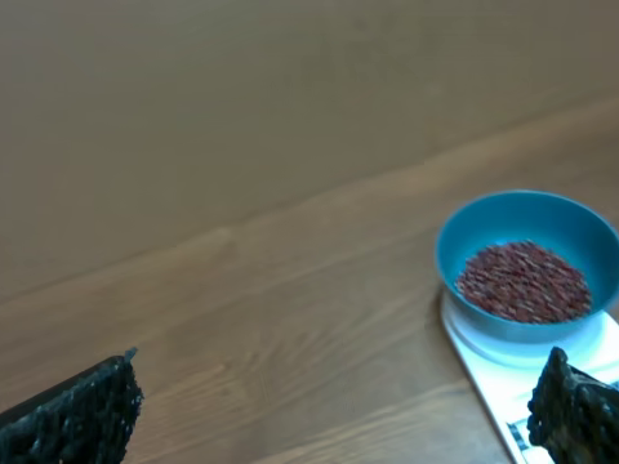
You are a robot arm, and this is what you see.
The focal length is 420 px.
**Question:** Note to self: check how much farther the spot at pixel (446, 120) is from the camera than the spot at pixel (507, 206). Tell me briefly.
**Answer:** by 221 millimeters

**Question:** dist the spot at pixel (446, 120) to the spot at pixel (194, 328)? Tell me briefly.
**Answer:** About 491 millimeters apart.

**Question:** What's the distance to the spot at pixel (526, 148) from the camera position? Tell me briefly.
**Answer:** 642 millimeters.

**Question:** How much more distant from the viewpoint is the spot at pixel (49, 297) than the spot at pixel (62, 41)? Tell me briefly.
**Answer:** 179 millimeters.

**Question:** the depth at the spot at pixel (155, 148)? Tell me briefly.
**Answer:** About 594 millimeters from the camera.

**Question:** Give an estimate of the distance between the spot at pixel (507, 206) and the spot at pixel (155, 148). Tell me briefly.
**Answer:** About 462 millimeters.

